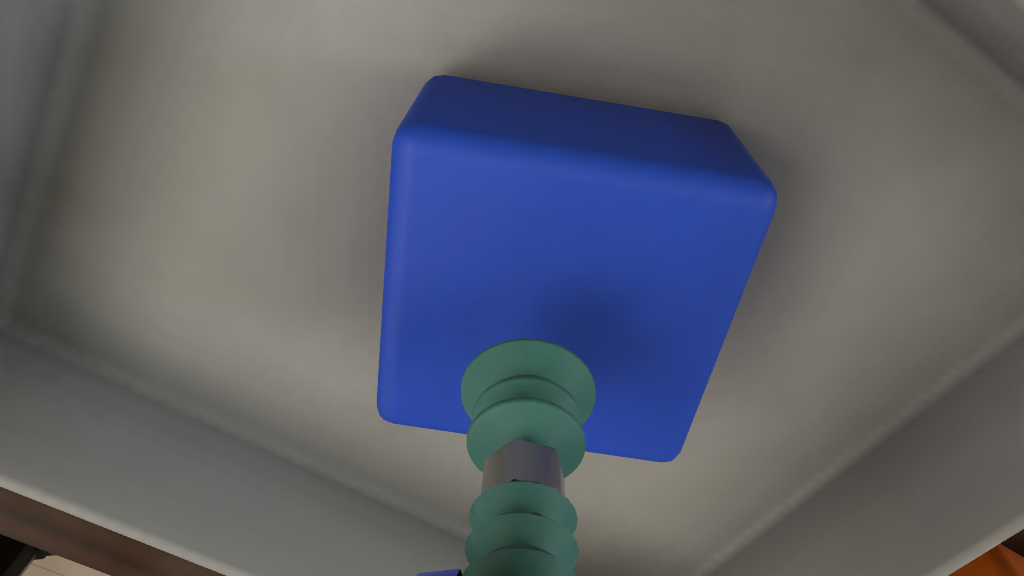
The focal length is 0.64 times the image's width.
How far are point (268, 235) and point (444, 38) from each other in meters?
0.073

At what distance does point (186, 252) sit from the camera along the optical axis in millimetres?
188

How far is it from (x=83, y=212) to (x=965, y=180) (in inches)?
9.12

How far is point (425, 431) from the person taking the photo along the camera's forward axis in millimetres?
219

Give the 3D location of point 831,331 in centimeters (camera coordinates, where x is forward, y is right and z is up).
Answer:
(19.2, 9.2, -1.3)

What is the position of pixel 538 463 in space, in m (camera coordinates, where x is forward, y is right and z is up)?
(0.101, 0.004, -0.027)

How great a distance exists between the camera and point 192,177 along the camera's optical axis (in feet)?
0.577

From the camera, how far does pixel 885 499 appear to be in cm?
19.7

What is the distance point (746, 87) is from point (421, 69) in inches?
3.04

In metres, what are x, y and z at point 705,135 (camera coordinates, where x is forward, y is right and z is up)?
(0.145, 0.042, 0.033)

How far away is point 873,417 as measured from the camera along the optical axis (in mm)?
207

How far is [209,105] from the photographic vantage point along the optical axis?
16.6 centimetres

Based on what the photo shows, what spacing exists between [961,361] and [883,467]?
0.039 metres

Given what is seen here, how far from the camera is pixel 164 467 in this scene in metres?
0.198

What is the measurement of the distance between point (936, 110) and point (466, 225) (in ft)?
0.384

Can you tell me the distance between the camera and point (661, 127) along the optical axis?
0.145m

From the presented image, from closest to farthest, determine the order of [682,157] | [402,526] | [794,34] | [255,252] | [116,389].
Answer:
1. [682,157]
2. [794,34]
3. [255,252]
4. [116,389]
5. [402,526]

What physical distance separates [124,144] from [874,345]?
0.213 m

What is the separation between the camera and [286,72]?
161 millimetres

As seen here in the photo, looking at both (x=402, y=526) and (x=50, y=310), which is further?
(x=402, y=526)

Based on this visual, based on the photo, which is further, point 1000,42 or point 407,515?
point 407,515

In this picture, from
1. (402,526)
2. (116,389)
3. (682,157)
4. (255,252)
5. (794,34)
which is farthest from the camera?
(402,526)

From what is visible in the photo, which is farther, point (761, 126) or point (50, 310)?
point (50, 310)
